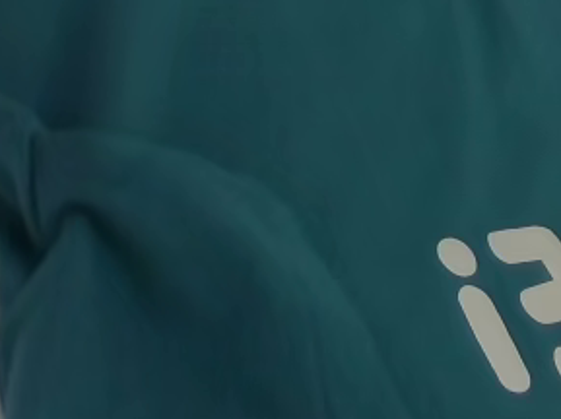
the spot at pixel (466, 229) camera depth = 351 mm
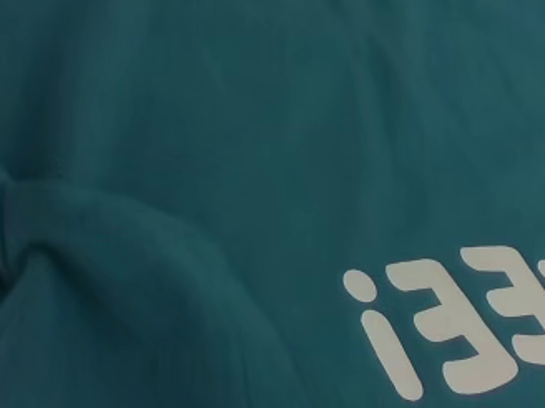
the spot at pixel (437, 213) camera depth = 395 mm
